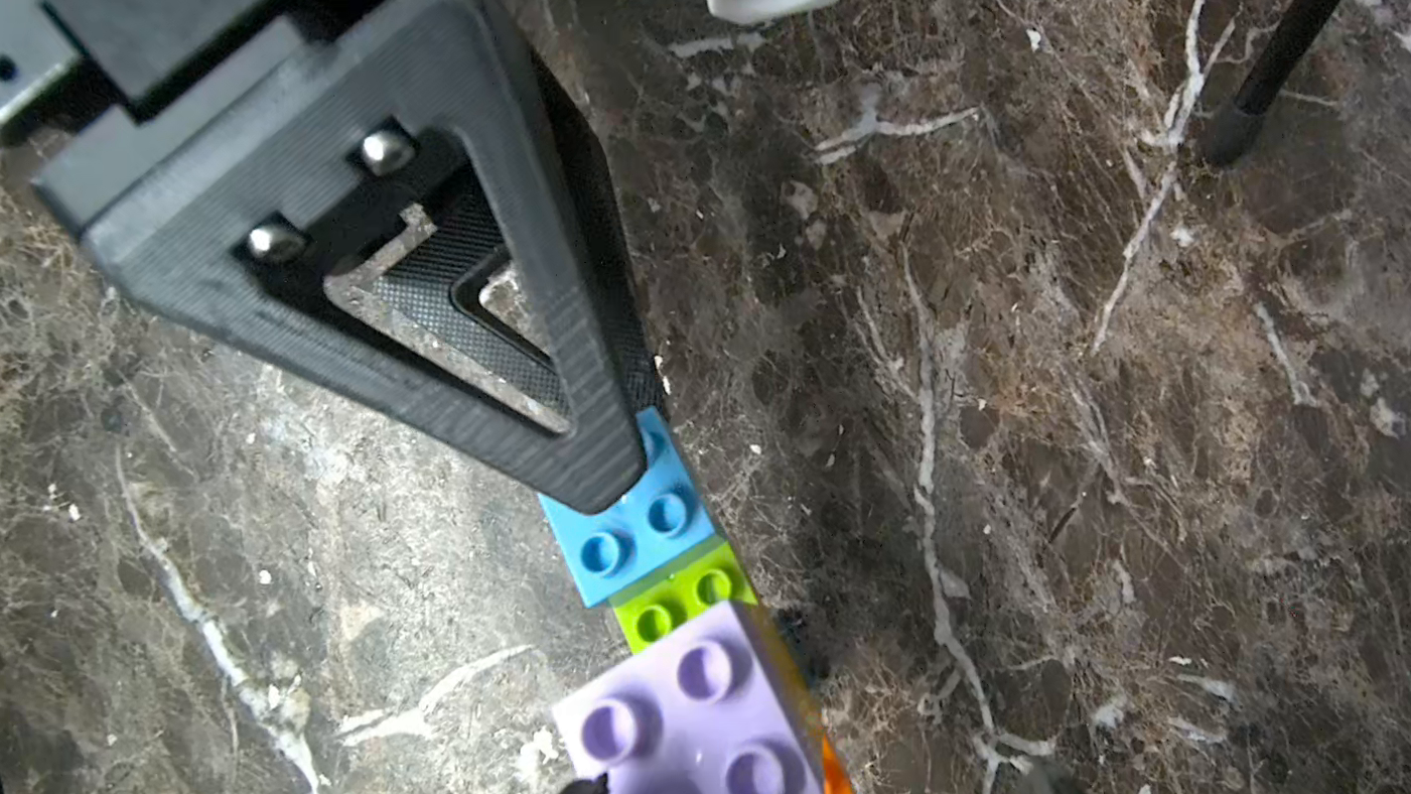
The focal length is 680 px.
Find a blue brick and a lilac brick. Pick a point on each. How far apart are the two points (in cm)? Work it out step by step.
Blue brick: at (617, 543), depth: about 14.2 cm
Lilac brick: at (691, 732), depth: about 10.8 cm
Gap in the image plane: about 3.1 cm
Depth gap = 14.2 - 10.8 = 3.4 cm
Straight-line distance = sqrt(gap in the image plane^2 + depth gap^2) = sqrt(3.1^2 + 3.4^2) = 4.6 cm
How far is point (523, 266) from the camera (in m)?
0.111
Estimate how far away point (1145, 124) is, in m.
0.292
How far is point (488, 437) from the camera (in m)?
0.119
